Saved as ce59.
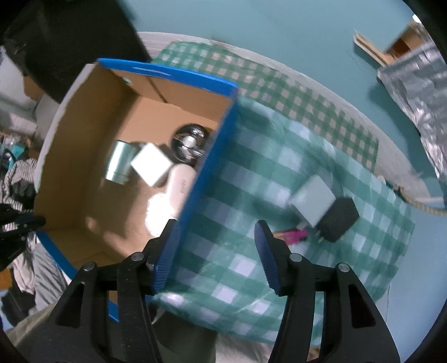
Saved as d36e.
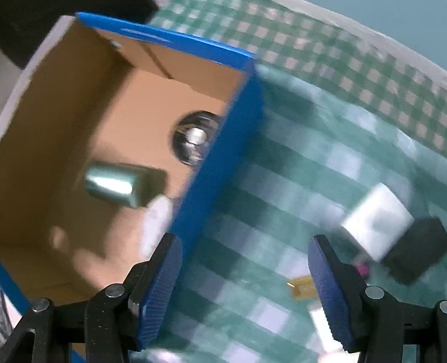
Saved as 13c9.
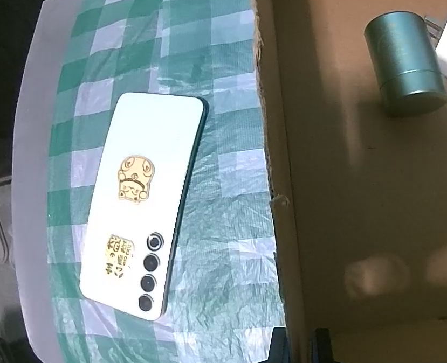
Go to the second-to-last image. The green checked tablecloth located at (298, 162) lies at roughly 26 centimeters from the camera.
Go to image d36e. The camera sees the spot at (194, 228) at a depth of 23 centimeters.
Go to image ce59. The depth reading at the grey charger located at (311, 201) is 21 centimeters.
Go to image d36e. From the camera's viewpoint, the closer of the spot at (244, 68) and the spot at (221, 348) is the spot at (244, 68).
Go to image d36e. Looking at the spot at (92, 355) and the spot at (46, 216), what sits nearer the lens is the spot at (92, 355).
